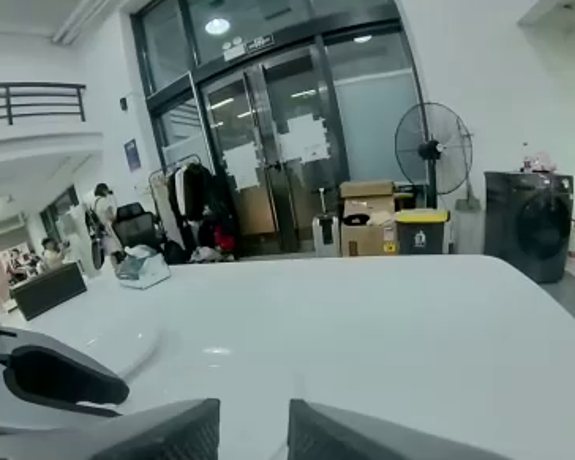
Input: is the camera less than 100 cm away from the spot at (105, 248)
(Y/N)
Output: N
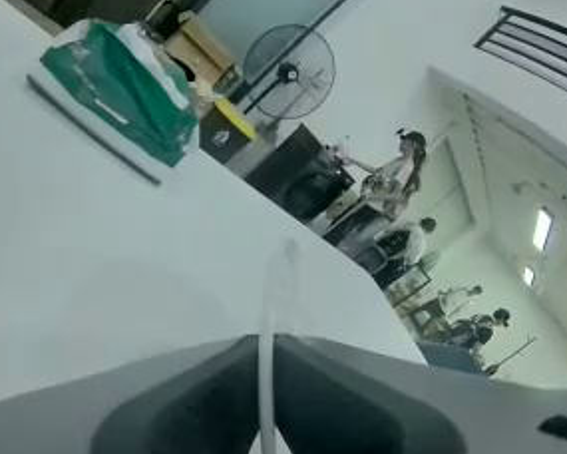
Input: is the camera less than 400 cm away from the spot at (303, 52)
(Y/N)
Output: Y
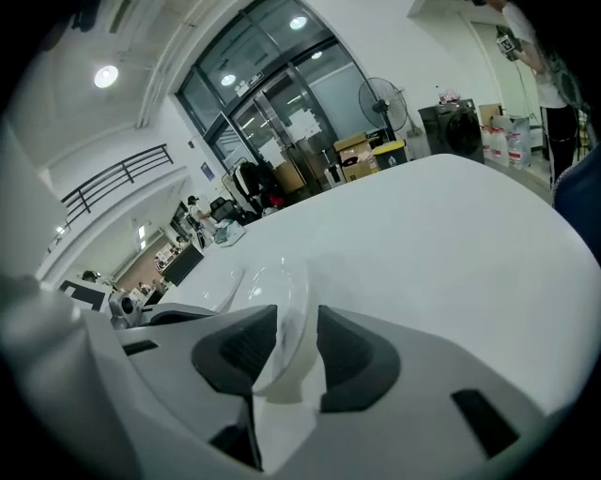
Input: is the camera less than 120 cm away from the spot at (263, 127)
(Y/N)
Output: N
